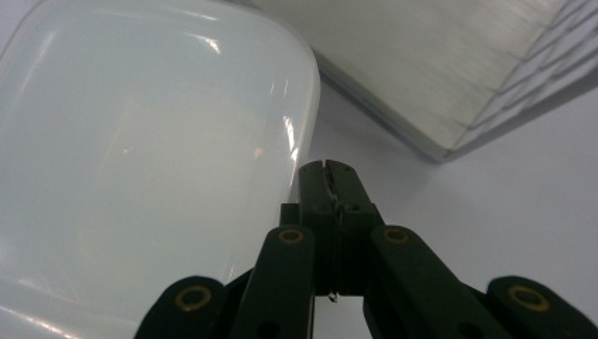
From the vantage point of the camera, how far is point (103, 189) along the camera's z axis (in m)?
0.161

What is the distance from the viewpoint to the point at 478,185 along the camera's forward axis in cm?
16.2

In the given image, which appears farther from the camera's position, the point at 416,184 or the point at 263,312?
the point at 416,184

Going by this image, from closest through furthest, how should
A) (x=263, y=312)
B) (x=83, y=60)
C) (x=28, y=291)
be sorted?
(x=263, y=312) → (x=28, y=291) → (x=83, y=60)

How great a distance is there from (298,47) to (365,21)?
44mm

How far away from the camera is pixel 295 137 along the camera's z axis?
0.526 ft

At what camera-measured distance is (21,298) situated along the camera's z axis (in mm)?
141

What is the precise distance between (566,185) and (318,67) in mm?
147

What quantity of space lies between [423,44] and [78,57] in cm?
19.7

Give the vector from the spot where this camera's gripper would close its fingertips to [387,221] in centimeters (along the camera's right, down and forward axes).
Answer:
(3.7, 2.0, 4.7)

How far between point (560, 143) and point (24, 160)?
291mm

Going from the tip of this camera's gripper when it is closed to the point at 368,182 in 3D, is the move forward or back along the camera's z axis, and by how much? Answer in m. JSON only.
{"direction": "forward", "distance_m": 0.052}

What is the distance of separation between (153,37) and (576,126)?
0.242 meters

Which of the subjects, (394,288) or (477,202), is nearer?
(394,288)

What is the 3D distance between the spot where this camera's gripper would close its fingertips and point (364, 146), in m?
0.066

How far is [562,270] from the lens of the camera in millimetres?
152

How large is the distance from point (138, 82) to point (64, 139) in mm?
51

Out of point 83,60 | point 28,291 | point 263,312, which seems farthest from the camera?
point 83,60

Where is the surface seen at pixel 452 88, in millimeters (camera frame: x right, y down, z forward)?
(84, -44, 167)

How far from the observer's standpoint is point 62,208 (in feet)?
0.524

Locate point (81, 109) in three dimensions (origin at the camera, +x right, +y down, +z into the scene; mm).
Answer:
(-121, -33, 169)

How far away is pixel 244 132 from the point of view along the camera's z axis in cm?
16.3

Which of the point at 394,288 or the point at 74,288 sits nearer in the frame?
the point at 394,288

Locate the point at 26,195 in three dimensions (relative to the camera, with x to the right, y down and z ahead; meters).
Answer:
(-0.144, 0.014, 0.161)

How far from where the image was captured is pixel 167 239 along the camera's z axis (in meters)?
0.150

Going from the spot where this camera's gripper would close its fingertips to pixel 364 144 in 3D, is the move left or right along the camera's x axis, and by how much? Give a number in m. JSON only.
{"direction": "right", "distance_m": 0.028}

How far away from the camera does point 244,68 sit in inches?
6.62
